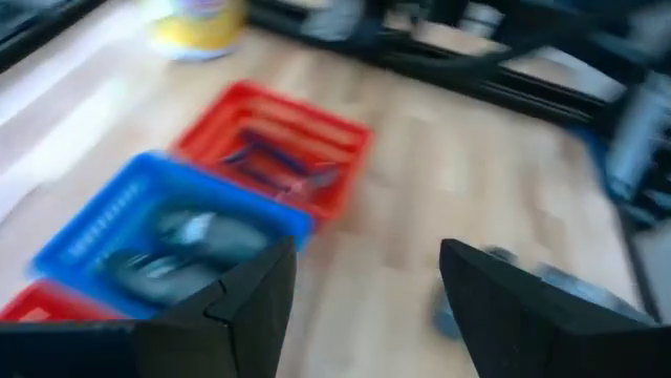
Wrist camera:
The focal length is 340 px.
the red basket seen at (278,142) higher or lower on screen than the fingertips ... higher
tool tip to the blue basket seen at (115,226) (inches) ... 10
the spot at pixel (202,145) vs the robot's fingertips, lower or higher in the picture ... higher
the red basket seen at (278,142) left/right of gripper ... left
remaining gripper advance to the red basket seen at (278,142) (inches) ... 11
